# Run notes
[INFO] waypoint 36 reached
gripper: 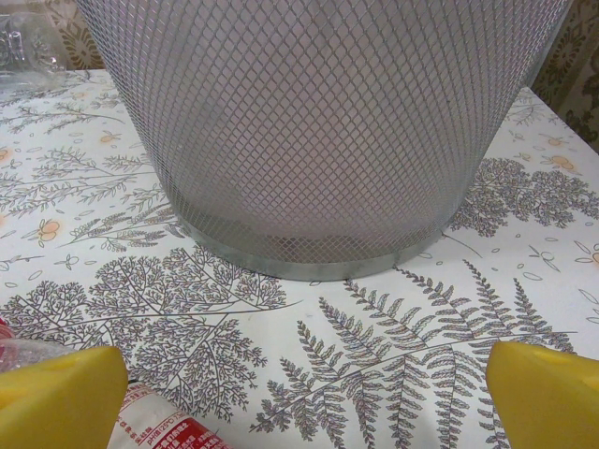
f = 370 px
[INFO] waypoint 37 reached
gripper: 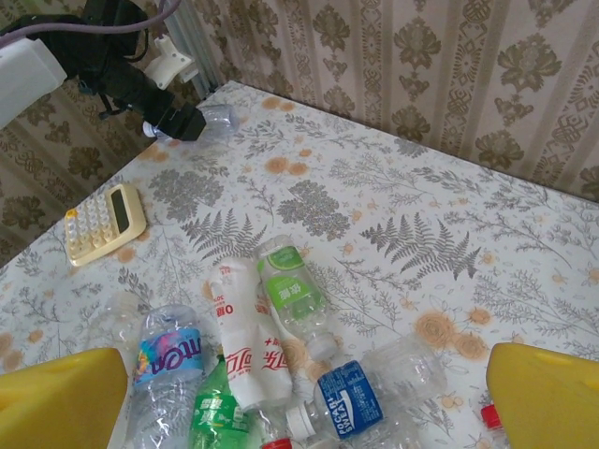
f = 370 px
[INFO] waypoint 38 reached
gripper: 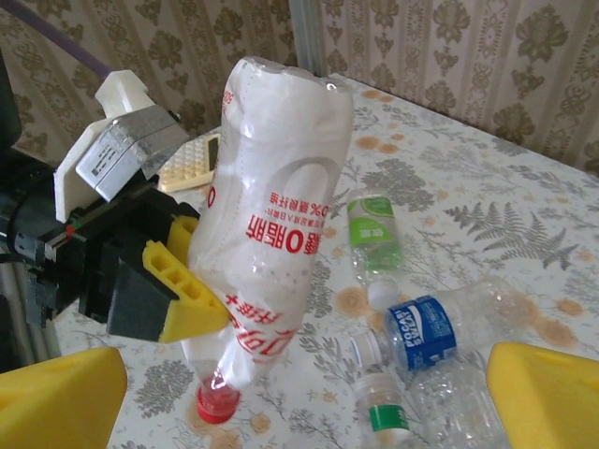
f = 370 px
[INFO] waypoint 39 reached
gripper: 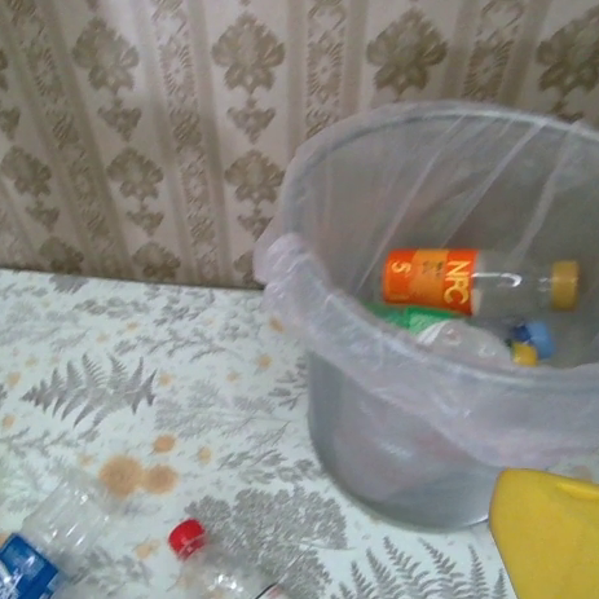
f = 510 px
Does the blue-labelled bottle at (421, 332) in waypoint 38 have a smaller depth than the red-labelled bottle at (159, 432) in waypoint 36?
no
